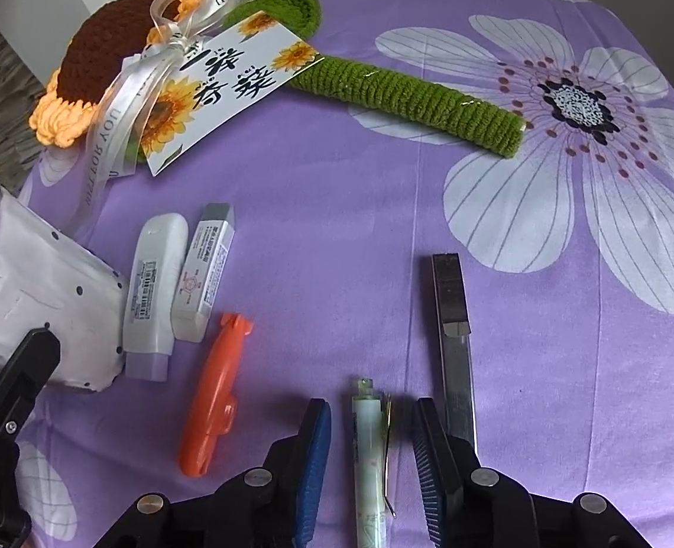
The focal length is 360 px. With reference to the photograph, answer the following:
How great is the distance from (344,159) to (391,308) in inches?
3.13

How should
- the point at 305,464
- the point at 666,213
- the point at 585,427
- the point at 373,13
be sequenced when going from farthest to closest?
the point at 373,13 > the point at 666,213 > the point at 585,427 > the point at 305,464

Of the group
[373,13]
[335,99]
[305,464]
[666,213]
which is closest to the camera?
[305,464]

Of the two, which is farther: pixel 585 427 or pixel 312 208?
pixel 312 208

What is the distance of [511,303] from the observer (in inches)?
5.08

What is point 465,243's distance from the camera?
143mm

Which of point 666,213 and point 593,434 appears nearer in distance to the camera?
point 593,434

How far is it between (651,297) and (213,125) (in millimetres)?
225

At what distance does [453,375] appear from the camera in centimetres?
11.7

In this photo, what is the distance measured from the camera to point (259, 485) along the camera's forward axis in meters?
0.070

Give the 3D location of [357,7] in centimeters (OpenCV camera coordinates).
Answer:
(1.1, -22.3, 24.4)

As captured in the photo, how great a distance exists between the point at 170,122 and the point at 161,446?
0.548 ft

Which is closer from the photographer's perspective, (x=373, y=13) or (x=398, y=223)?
(x=398, y=223)

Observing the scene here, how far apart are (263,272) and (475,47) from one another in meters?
0.199

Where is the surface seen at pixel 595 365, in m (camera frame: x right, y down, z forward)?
(0.099, 0.033, 0.112)

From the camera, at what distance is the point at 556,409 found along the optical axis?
0.109m

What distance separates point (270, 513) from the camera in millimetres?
66

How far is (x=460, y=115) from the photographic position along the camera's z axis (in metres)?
0.151

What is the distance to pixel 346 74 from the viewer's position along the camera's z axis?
167 mm

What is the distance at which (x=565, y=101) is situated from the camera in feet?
0.547

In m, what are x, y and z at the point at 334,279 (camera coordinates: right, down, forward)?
(-0.001, 0.002, 0.148)

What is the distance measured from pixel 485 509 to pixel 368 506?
2.23 inches
